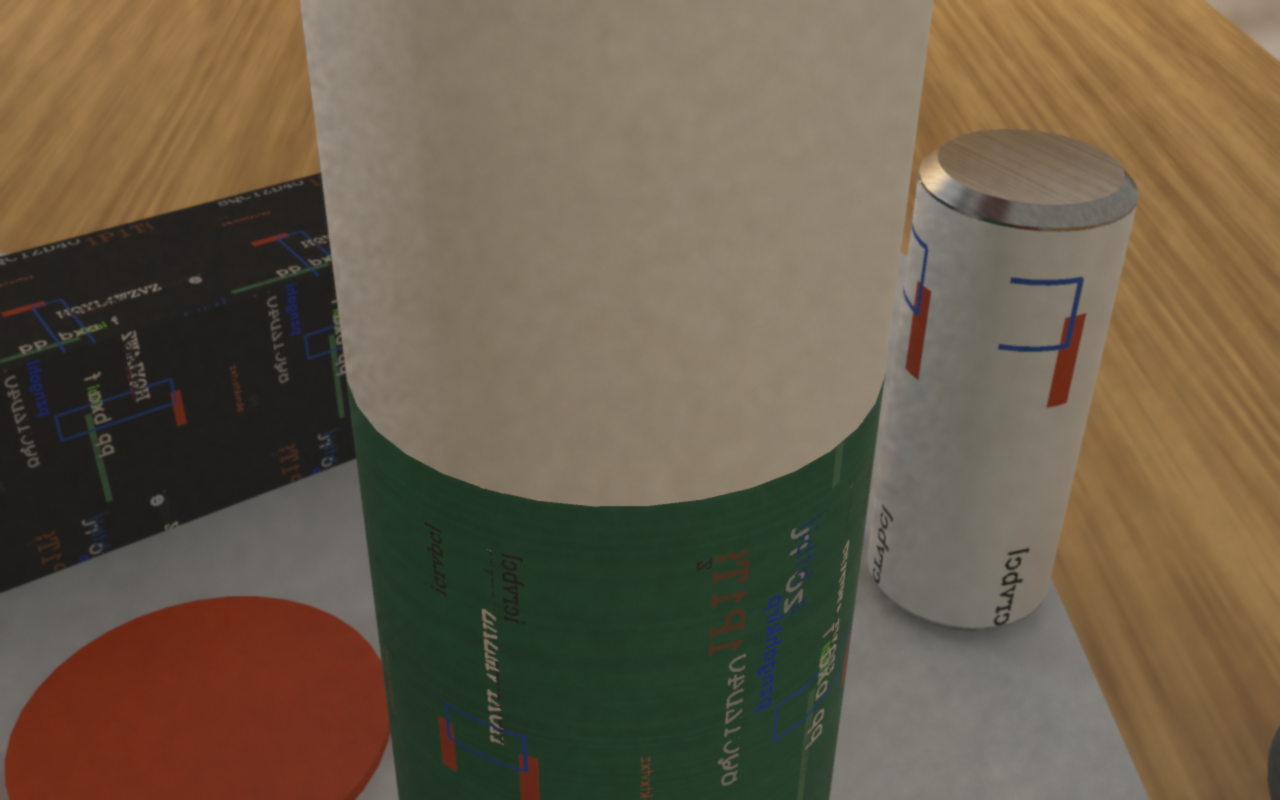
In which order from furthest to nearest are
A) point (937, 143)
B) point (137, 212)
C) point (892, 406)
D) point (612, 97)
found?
point (937, 143) > point (137, 212) > point (892, 406) > point (612, 97)

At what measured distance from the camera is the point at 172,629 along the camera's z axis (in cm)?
38.8

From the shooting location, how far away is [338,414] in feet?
1.473

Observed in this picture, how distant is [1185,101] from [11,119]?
611 millimetres

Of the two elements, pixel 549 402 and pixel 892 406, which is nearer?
pixel 549 402

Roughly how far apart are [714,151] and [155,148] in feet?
1.878

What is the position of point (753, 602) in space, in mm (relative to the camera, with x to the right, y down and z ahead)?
(17, 31, 210)

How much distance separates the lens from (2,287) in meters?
0.410

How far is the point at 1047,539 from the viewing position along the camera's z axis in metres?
0.382

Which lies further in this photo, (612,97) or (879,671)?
(879,671)

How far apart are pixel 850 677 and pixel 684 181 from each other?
0.800ft

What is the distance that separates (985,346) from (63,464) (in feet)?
0.847

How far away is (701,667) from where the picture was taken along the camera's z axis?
0.698ft

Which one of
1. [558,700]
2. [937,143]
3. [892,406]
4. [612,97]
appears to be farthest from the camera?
[937,143]

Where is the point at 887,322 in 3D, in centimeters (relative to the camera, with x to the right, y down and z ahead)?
(3.7, -1.2, 20.9)

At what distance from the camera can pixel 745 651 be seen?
21.5cm

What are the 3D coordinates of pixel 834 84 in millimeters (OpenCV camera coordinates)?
(24, -38, 168)

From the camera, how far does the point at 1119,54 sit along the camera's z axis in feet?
2.633

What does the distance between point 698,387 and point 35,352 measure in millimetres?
262

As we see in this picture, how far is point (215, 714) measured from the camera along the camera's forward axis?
14.25 inches

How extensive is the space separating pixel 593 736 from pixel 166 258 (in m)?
0.268

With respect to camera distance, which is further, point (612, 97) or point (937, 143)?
point (937, 143)

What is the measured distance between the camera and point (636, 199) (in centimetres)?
16.7
